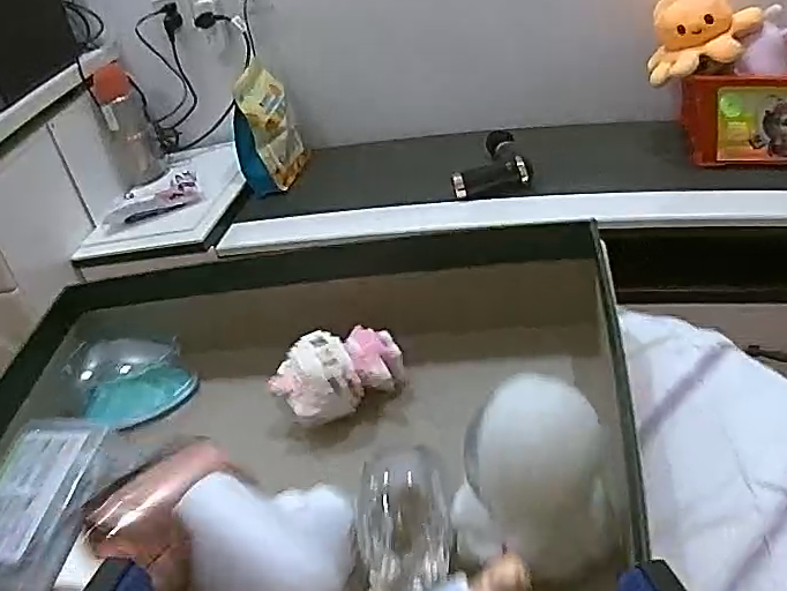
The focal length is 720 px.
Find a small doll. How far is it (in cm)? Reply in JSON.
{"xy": [327, 372], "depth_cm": 30.5}
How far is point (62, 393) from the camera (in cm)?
35.2
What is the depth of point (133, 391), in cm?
34.3
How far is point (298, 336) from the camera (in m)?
0.358
